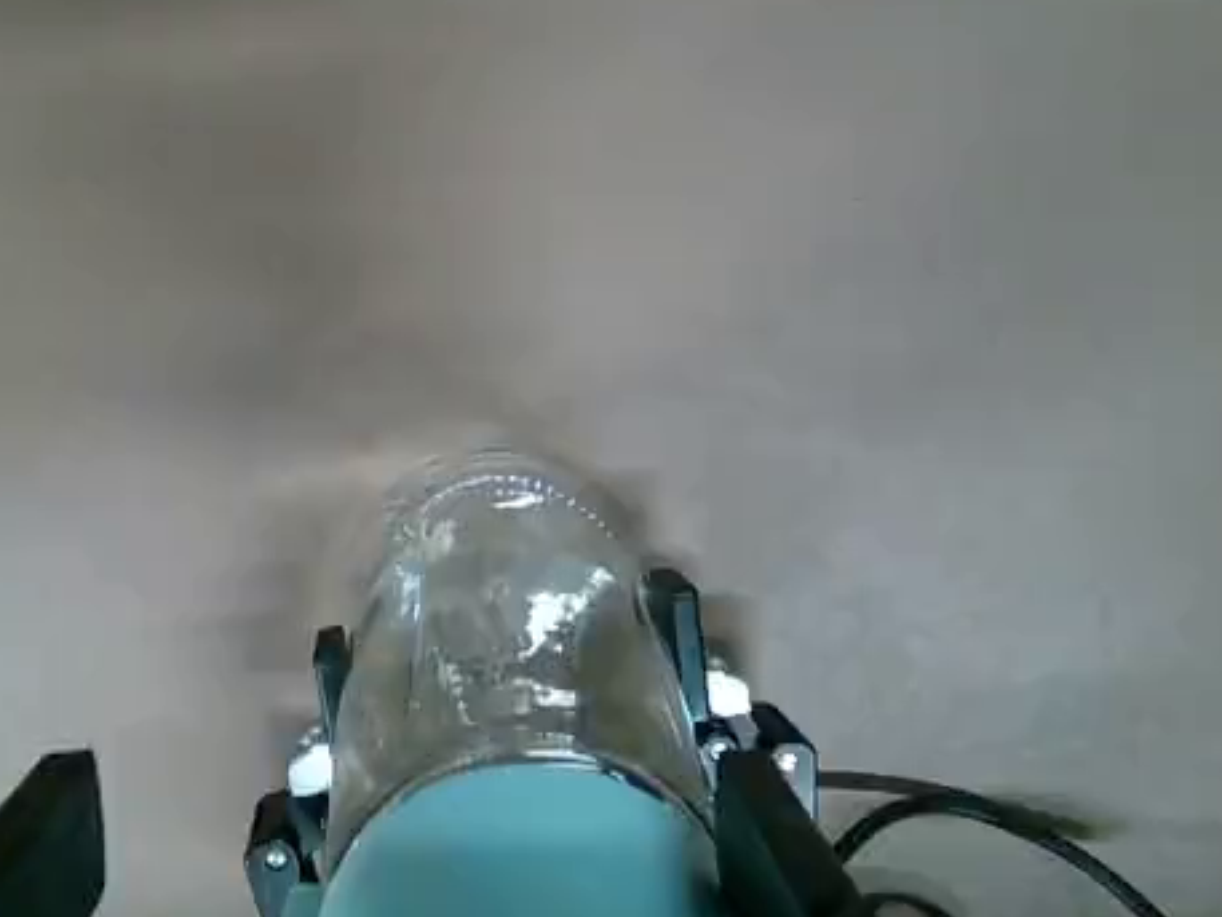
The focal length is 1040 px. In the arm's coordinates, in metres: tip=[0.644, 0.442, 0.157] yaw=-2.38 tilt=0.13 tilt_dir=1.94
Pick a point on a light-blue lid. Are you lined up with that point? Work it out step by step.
Light-blue lid: at (509, 902)
Where the gripper would land: (462, 498)
Gap right in the image ≈ 0.015 m
Gap up in the image ≈ -0.009 m
Image right, in the arm's axes = (cos(yaw), sin(yaw)) = (cos(-2.38), sin(-2.38)) = (-0.724, -0.690)
Image up, in the arm's axes = (-sin(yaw), cos(yaw)) = (0.690, -0.724)
Move = gap right * image right + gap up * image up = 0.015 * (-0.724, -0.690) + (-0.009) * (0.690, -0.724) = (-0.017, -0.004) m
Target = tip + move = (0.644, 0.442) + (-0.017, -0.004) = (0.627, 0.438) m
Length of the move = sqrt((-0.017)^2 + (-0.004)^2) = 0.017 m
Lined up (within 0.02 m)? 0.017 < 0.02, so yes
